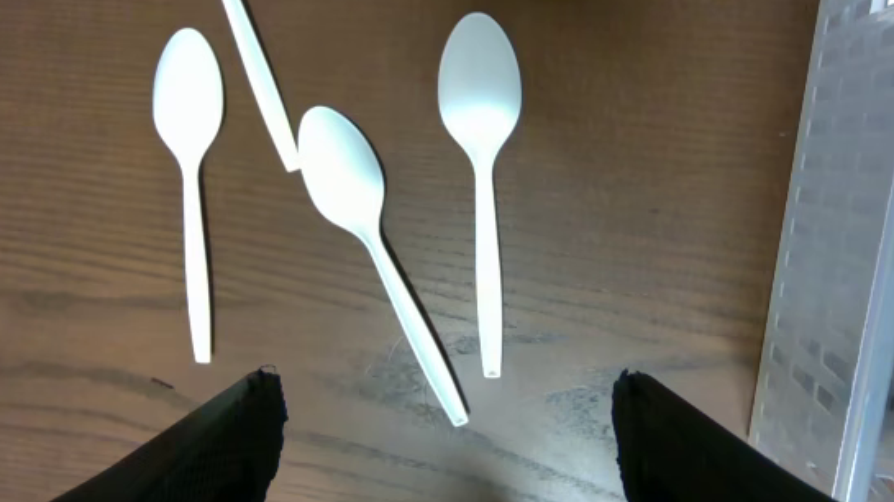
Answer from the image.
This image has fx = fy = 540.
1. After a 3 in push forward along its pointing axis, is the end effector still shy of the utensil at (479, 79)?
yes
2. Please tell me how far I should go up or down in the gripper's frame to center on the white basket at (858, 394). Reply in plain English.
Move 1.7 in down.
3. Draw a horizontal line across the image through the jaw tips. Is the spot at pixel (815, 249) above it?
Yes.
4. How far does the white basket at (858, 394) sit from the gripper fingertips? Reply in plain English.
5.4 in from the fingertips.
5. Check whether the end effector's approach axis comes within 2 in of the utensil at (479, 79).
yes
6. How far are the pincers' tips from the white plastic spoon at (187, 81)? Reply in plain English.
About 9.0 in straight-line.
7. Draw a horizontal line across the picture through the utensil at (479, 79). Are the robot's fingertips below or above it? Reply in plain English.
The robot's fingertips appear below the utensil at (479, 79) in the picture.
